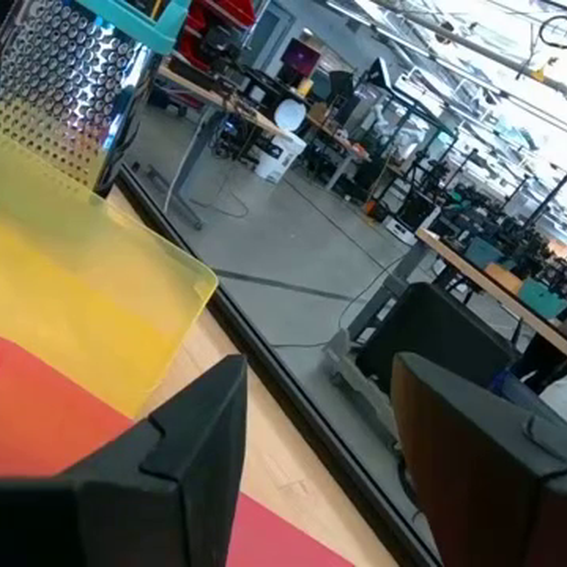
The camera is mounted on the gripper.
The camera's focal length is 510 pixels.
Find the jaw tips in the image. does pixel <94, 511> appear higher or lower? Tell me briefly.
In the image, pixel <94, 511> appears lower than the jaw tips.
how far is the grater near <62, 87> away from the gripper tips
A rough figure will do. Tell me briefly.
It's 16 in.
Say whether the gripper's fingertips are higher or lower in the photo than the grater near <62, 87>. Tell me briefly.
In the photo, the gripper's fingertips appear lower than the grater near <62, 87>.
